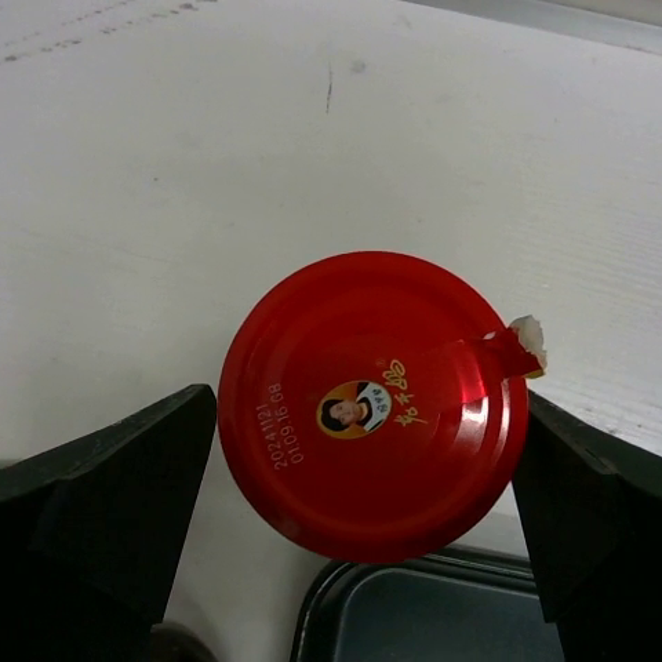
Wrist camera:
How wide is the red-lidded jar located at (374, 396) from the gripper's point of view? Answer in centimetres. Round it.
Around 6cm across.
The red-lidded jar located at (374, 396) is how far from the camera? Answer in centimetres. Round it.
I'd say 11cm.
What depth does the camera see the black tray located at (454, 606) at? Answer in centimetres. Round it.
Maybe 23cm.
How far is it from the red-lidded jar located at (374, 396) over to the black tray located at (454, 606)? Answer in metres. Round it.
They're about 0.16m apart.
